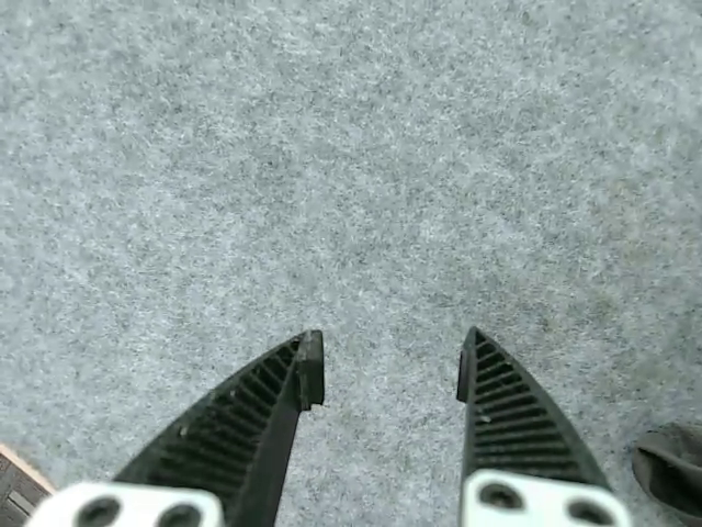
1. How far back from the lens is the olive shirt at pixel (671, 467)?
Approximately 17.4 cm.
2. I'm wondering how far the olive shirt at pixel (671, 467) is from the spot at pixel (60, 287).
Around 24.3 cm.
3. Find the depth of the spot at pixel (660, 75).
I'd say 16.8 cm.
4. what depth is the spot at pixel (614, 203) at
Approximately 17.3 cm.
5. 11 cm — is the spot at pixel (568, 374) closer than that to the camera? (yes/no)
No
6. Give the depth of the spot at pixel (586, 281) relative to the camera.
Depth: 17.7 cm.
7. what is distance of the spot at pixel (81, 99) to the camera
The camera is 20.4 cm from the spot at pixel (81, 99).
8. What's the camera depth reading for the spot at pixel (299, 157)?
Around 19.1 cm.
